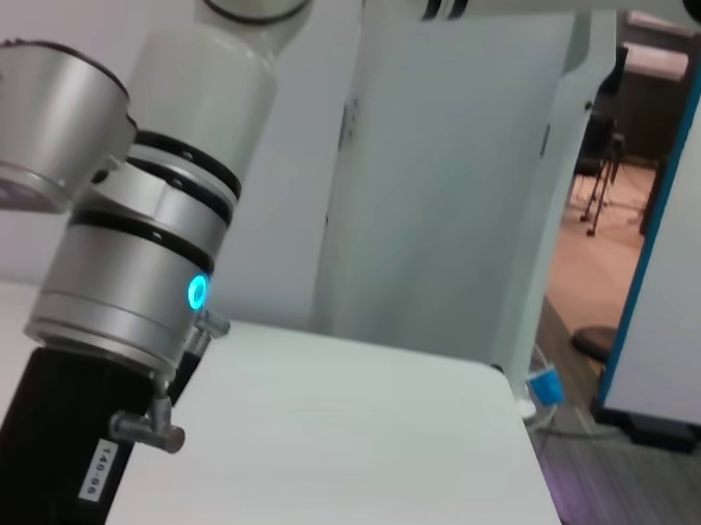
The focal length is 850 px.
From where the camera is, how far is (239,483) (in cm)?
54.5

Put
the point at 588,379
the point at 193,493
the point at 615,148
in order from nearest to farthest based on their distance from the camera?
the point at 193,493, the point at 588,379, the point at 615,148

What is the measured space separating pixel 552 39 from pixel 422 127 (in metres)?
0.157

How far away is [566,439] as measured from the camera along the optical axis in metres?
2.288

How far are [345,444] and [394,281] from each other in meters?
0.309

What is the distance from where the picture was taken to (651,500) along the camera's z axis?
2048 millimetres

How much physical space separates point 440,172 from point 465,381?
0.747 feet

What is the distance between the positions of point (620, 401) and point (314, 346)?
5.677 feet

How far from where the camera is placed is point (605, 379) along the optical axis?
2.323 metres

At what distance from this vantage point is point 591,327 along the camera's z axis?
10.687ft

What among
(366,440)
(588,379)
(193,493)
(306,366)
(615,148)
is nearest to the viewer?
(193,493)

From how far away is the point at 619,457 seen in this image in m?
2.237

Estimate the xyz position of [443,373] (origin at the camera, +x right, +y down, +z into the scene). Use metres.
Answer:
(0.086, 0.103, 0.782)

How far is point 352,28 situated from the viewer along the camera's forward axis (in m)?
0.797

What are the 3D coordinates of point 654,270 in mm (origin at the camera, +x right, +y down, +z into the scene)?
(783, 20, 2197)

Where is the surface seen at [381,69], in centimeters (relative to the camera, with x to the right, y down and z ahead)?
(3.0, -18.7, 83.2)

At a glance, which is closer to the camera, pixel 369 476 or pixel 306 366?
pixel 369 476

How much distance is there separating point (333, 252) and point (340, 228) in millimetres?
25

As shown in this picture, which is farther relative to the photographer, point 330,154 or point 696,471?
point 696,471

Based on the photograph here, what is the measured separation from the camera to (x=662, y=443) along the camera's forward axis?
2.324 m

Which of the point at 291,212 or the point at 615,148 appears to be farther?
the point at 615,148

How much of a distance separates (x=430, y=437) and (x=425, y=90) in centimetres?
36.4

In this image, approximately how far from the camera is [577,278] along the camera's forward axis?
3.999 m
